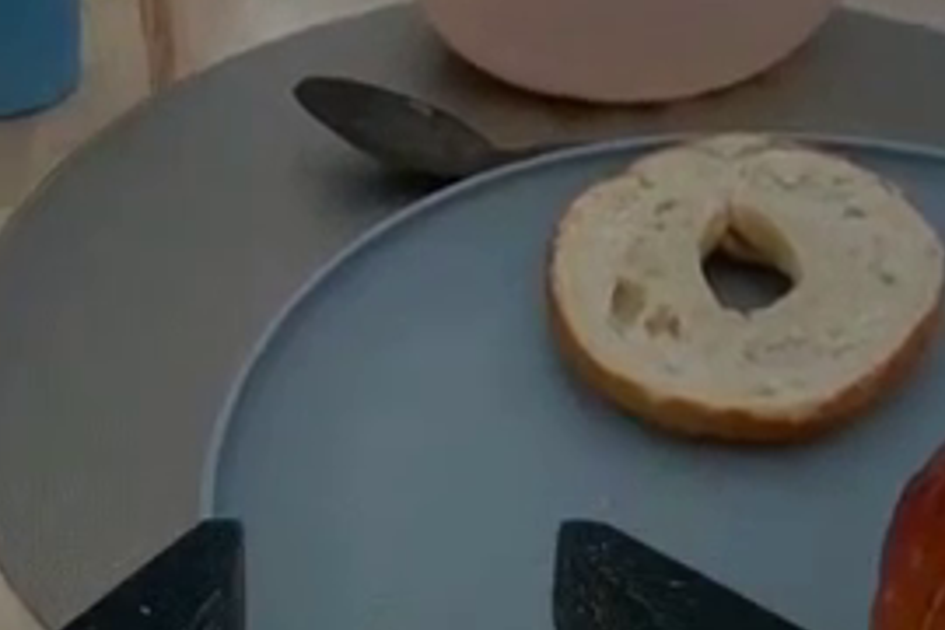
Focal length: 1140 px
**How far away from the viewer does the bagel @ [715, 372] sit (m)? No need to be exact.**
0.26

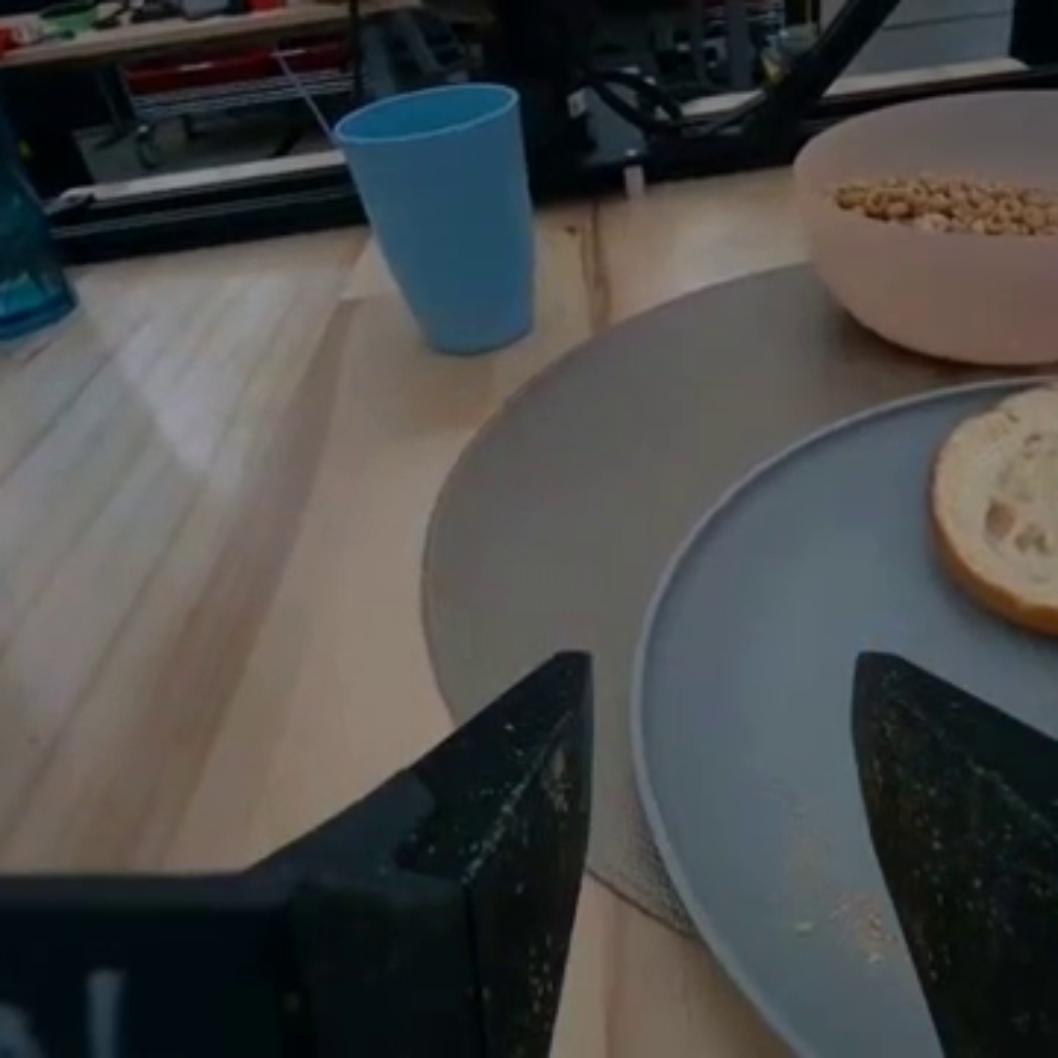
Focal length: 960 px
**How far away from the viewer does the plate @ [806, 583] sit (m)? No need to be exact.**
0.28

